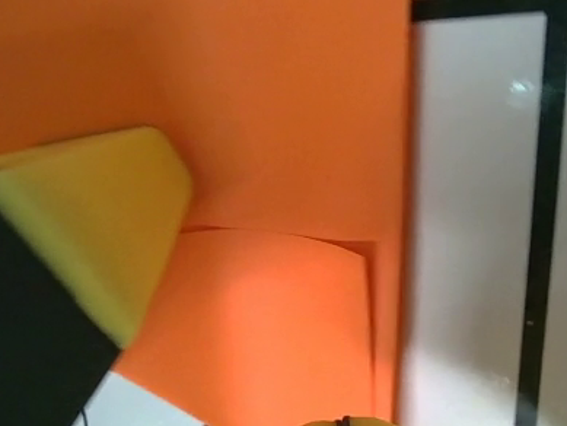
pixel (19, 219) depth (from camera) - 0.088 m
depth of pixel (184, 117) - 0.124 m
nearer item, pixel (235, 362) vs pixel (379, 53) - pixel (379, 53)
depth to pixel (96, 232) - 0.097 m
pixel (146, 194) z-depth - 0.110 m
depth at pixel (513, 253) - 0.090 m
distance pixel (19, 219) to pixel (379, 53) - 0.064 m
